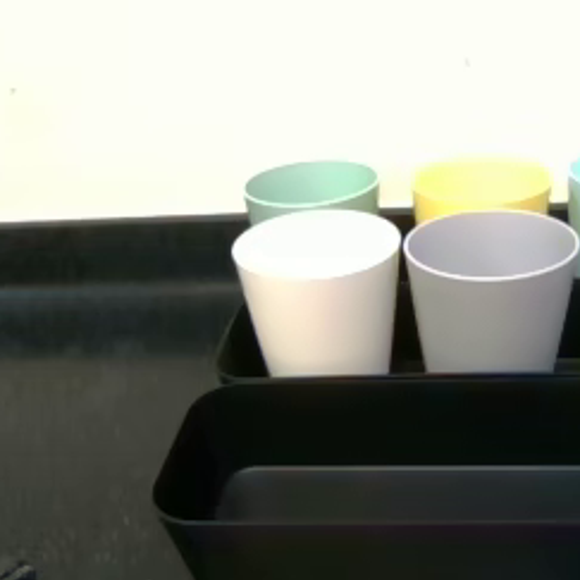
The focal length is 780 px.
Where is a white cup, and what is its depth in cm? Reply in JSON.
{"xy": [335, 321], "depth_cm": 33.6}
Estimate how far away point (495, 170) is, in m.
0.423
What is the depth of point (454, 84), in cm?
43.8
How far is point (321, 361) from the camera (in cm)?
35.0
